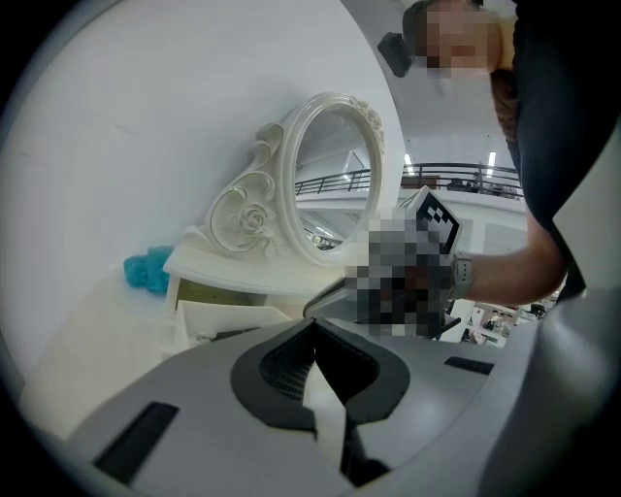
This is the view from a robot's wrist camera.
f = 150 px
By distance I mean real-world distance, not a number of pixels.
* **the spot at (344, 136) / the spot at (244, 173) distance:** 45 cm.
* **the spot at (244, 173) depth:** 28 cm.
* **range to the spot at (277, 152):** 30 cm.
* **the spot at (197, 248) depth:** 24 cm.
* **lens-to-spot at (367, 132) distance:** 53 cm.
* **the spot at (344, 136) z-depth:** 49 cm.
